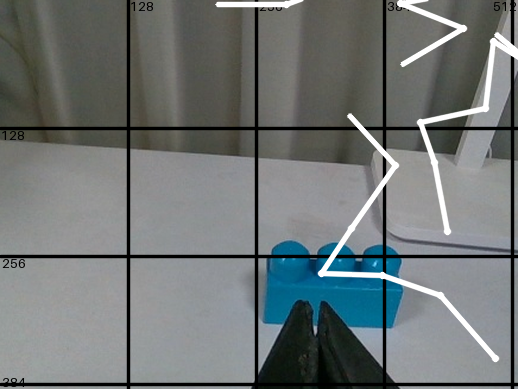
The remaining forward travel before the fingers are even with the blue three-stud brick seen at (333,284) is 19.5 centimeters.
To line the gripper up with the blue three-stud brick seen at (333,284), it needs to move 4.2 centimeters right.
